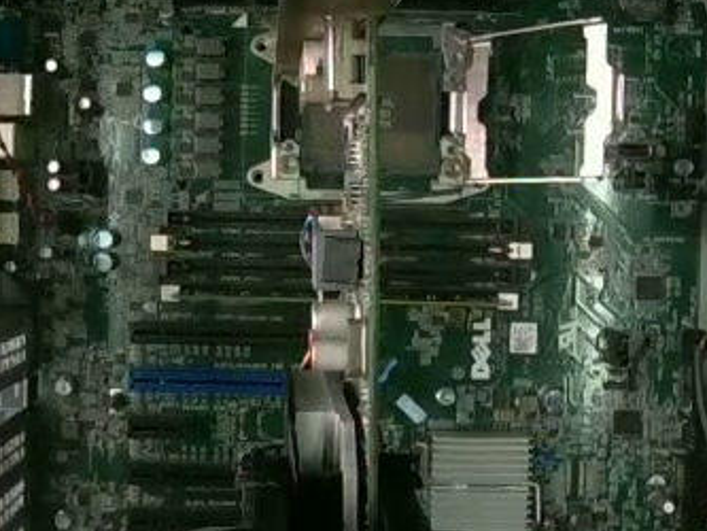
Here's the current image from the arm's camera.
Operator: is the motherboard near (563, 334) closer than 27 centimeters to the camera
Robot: nope
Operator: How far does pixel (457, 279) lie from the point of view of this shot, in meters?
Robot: Roughly 0.358 meters from the viewpoint.
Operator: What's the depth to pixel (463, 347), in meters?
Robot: I'd say 0.363 meters.
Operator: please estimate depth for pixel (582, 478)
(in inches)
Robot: The depth is 14.5 inches.
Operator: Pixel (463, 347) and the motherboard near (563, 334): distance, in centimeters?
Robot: 4.3 centimeters or so.
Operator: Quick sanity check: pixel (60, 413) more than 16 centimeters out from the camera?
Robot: yep
